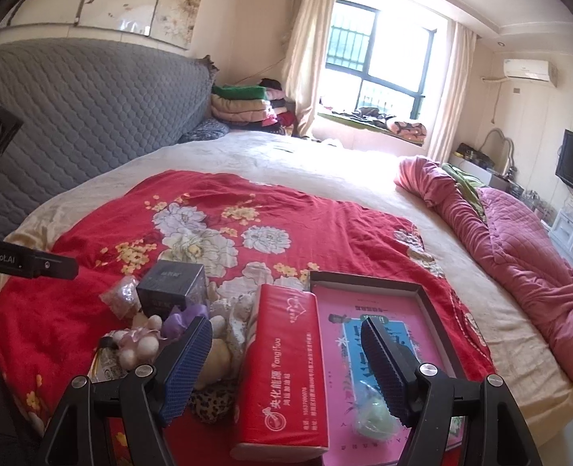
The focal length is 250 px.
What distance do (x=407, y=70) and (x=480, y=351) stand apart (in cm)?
396.9

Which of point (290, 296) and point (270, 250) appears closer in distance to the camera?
point (290, 296)

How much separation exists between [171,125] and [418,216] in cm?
132.7

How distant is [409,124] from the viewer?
2.622 metres

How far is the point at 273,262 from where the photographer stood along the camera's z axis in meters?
0.453

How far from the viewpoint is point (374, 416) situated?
0.184m

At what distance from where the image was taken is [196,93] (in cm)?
144.7

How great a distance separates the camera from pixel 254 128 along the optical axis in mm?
1873

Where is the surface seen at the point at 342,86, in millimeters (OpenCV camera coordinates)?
(791, -2147, 3083)

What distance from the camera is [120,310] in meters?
0.262

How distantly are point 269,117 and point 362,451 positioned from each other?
6.811 feet

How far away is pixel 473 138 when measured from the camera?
250.3 cm

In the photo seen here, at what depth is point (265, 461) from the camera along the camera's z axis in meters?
0.162

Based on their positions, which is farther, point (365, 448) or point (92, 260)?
point (92, 260)

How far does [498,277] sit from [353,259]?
1.640 feet

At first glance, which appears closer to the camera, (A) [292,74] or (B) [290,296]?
(B) [290,296]

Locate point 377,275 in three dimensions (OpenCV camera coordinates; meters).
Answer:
(0.185, 0.083, 0.471)
